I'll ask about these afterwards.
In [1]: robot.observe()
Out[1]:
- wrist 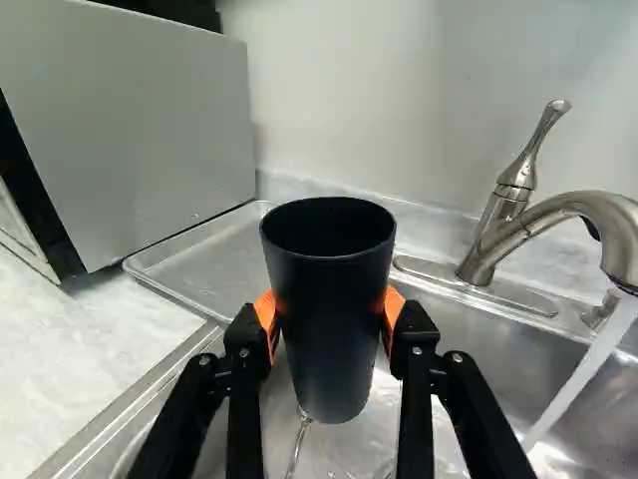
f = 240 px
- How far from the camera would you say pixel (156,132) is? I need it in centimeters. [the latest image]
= 33.2
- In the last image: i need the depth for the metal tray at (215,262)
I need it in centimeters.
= 40.4
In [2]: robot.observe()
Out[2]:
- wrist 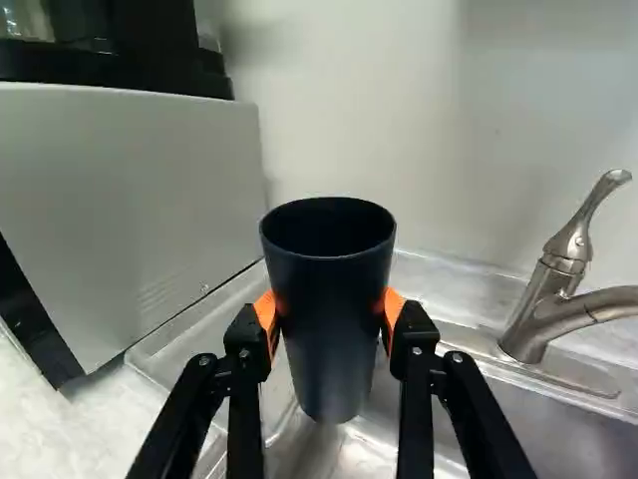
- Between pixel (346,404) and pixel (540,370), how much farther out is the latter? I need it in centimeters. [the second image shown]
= 17.9
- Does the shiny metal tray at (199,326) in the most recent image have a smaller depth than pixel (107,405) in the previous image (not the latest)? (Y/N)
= N
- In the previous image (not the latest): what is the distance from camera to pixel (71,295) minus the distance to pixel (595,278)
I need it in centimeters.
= -7.8
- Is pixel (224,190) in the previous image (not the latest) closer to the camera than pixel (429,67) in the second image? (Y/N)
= N
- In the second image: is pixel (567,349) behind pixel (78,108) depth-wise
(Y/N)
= Y
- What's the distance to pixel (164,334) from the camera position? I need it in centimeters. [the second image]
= 34.8
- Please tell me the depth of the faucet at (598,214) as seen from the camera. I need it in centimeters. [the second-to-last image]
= 18.5
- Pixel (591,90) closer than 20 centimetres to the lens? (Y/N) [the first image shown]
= N
